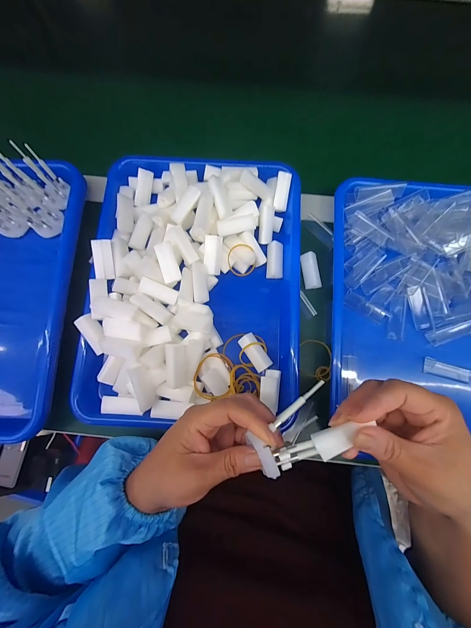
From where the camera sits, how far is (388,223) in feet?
1.042

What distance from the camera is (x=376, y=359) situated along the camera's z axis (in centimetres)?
31.0

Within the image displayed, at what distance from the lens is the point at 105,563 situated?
0.199 m

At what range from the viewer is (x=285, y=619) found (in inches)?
8.79

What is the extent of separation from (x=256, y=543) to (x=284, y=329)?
8.60 inches

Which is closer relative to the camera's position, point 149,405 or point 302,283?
point 149,405

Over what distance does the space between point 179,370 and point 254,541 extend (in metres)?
0.183

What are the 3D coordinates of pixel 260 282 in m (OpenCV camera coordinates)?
(0.032, -0.041, 0.331)

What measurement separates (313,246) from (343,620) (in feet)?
1.229

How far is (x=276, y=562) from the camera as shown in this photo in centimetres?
24.4

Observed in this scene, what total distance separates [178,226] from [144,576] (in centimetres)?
30.8

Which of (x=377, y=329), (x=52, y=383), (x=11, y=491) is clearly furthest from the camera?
(x=11, y=491)

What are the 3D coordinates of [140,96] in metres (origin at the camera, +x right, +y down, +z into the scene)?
(-0.185, -0.422, 0.498)

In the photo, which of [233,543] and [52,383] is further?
[52,383]

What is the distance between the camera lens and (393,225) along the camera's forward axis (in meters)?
0.318

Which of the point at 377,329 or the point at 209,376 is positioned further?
the point at 377,329

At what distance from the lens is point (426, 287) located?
1.027 feet

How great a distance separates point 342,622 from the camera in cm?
21.8

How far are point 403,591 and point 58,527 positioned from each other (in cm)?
26.3

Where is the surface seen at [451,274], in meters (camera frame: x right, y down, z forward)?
(0.260, -0.047, 0.309)

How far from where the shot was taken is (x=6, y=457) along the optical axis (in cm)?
54.3

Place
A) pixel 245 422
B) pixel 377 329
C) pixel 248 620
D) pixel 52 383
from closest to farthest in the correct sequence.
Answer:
pixel 245 422
pixel 248 620
pixel 52 383
pixel 377 329

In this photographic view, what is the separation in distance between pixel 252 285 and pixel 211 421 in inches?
7.26
